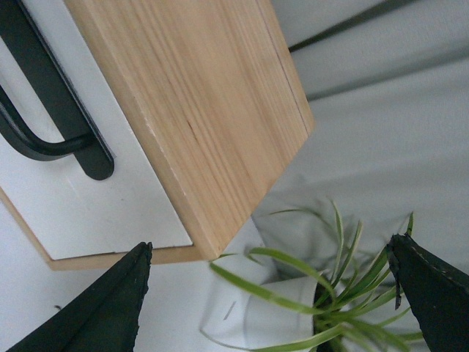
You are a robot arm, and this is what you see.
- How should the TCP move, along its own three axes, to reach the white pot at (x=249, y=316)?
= 1.6 cm right; 36.7 cm down; 22.7 cm forward
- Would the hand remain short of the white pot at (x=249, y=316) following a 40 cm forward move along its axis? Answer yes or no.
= no
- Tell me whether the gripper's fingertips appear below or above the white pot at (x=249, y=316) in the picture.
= above
